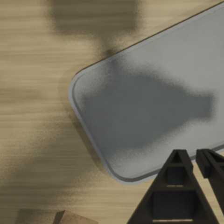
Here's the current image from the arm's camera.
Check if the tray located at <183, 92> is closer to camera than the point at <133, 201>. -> Yes
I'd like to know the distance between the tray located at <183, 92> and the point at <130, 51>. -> 0.058 m
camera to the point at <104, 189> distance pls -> 0.226 m
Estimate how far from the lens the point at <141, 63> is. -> 0.184 m
